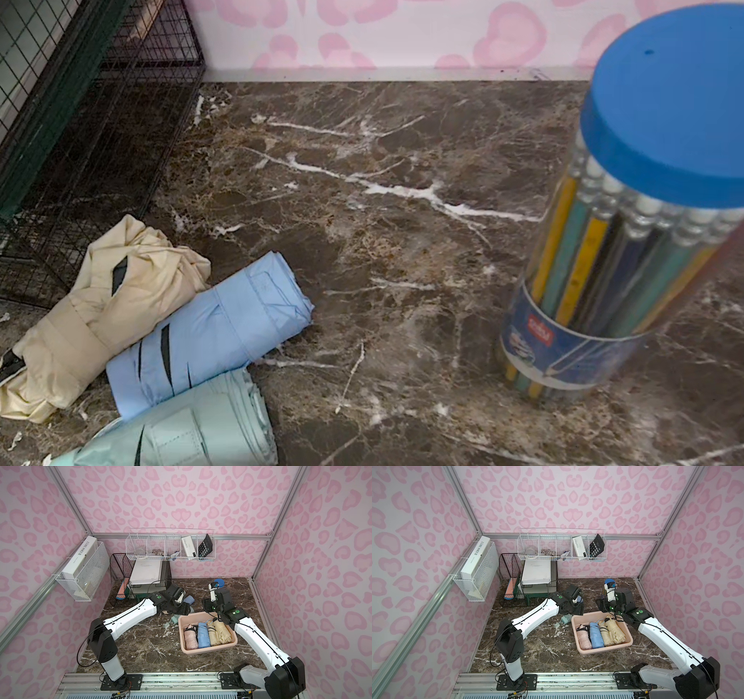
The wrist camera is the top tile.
1. Any idea how far the mint umbrella at (170, 460) is from the blue lid at (714, 117)?
0.293 m.
2. Any idea how far the spot at pixel (557, 220) is from the spot at pixel (630, 335)?
0.066 m.
3. Any idea how far the spot at pixel (505, 437) is from the spot at pixel (114, 75)?
0.537 m.
4. Any idea how far the spot at pixel (145, 453) is from the spot at pixel (449, 241)?
0.266 m.
